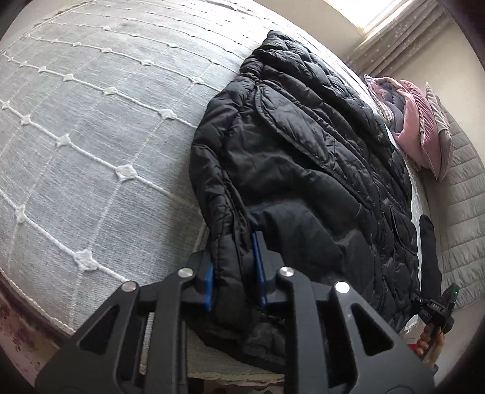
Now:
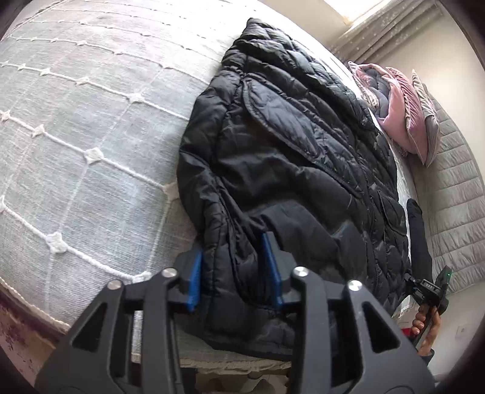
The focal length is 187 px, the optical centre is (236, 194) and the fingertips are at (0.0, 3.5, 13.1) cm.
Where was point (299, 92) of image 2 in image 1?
[313, 102]
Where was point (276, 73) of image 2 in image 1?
[291, 82]
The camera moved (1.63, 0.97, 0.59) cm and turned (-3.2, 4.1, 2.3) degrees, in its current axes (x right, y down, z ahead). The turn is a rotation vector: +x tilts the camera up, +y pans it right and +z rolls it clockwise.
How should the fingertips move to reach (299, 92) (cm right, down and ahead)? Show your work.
In image 1: (313, 102)
Lens distortion: too large to triangulate
Depth by eye ≈ 23.2 cm
Right of the camera ≈ 9.2 cm
Down from the camera ≈ -14.8 cm
From the fingertips = (right, down, depth) - fingertips = (9.2, -14.8, 23.2) - (0.0, 3.5, 13.1) = (9.2, -18.3, 10.1) cm
Between the fingers? no
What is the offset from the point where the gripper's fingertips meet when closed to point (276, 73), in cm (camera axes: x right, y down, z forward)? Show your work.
In image 1: (291, 82)
Lens distortion: too large to triangulate
Depth by eye ≈ 22.2 cm
Right of the camera ≈ 5.7 cm
Down from the camera ≈ -17.3 cm
From the fingertips = (right, down, depth) - fingertips = (5.7, -17.3, 22.2) - (0.0, 3.5, 13.1) = (5.7, -20.8, 9.1) cm
Between the fingers? no
